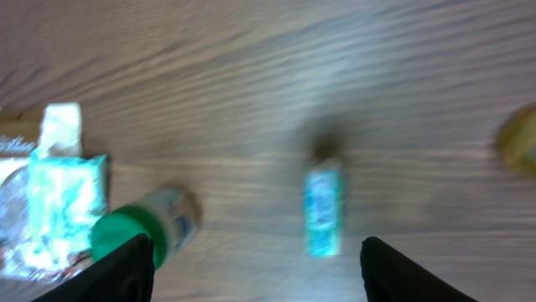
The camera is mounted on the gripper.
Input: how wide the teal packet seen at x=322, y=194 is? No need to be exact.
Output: The real-world width of the teal packet seen at x=322, y=194 is close to 29 mm.
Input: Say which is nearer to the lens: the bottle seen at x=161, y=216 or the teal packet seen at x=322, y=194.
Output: In this photo, of the bottle seen at x=161, y=216 and the teal packet seen at x=322, y=194, the one closer to the camera is the teal packet.
